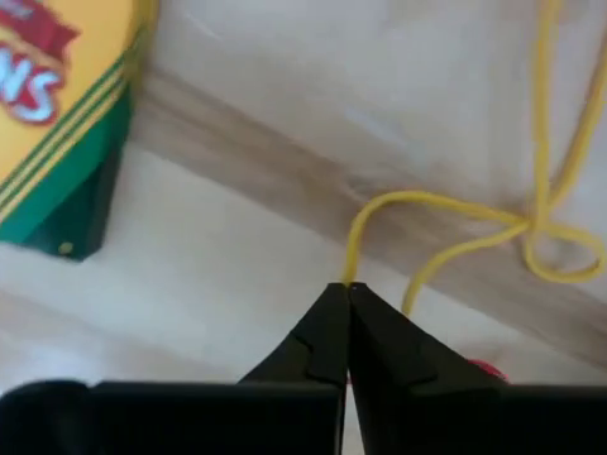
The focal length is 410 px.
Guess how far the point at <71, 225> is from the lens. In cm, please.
Approx. 9.7 cm.

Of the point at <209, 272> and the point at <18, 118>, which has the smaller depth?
The point at <18, 118>.

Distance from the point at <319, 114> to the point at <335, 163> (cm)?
Approx. 1.3 cm.

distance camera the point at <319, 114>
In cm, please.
Approx. 10.2 cm.

